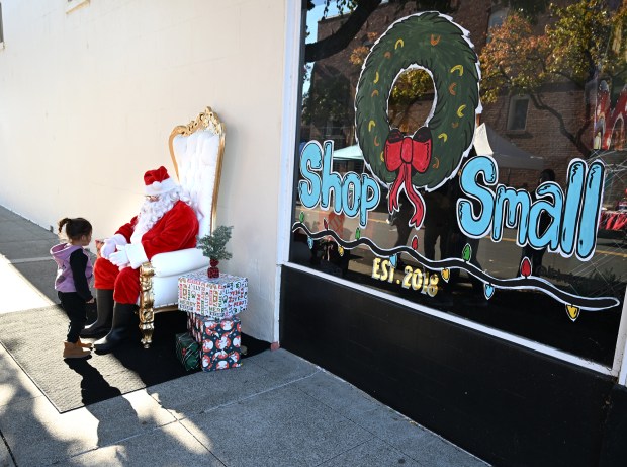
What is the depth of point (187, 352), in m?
3.388
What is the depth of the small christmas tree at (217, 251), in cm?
354.3
